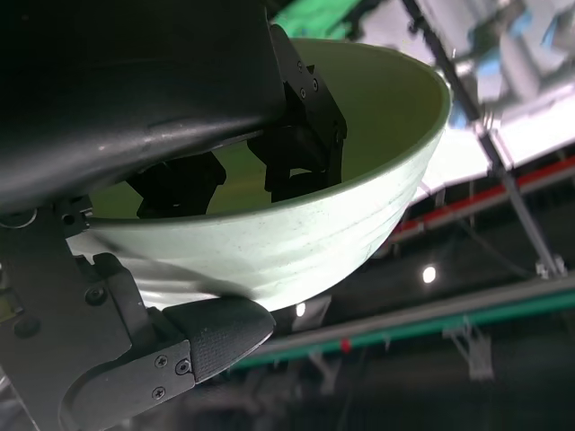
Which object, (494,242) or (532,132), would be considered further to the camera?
(494,242)

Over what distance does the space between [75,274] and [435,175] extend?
191.2 cm

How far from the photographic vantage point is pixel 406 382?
2953 mm

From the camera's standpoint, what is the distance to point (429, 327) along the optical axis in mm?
3006

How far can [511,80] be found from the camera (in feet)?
4.28

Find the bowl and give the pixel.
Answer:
[305, 243]

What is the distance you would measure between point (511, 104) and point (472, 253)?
2170 mm

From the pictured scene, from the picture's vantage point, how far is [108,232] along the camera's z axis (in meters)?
0.08

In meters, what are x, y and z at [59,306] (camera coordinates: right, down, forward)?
(-0.042, 0.016, 0.062)

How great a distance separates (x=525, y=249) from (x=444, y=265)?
0.69m

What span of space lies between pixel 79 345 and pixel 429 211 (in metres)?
4.13

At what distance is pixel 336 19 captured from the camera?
0.99 meters

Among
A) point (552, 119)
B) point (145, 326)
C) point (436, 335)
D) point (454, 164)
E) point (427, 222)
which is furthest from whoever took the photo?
point (427, 222)

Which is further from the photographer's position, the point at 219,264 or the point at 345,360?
the point at 345,360

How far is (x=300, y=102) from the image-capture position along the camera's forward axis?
0.10 metres

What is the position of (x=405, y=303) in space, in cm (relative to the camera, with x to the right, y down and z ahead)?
(106.3, 82.7, 334.7)

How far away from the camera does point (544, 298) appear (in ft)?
8.07

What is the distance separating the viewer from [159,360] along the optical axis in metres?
0.07
